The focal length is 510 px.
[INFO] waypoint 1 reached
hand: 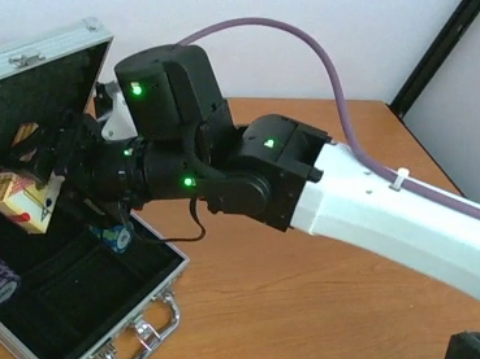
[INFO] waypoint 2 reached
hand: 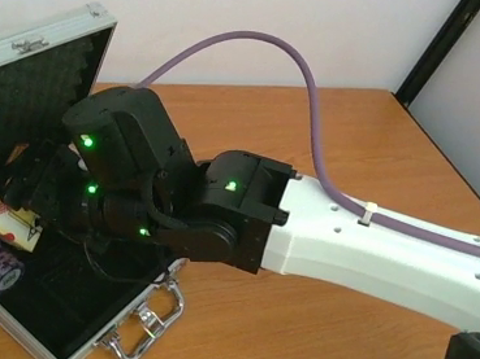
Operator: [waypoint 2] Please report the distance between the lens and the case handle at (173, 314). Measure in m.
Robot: 0.549
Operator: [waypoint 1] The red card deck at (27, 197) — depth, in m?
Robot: 0.463
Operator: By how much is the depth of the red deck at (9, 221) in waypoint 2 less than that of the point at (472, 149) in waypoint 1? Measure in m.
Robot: 0.530
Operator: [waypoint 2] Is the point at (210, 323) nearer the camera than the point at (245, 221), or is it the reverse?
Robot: point at (245, 221)
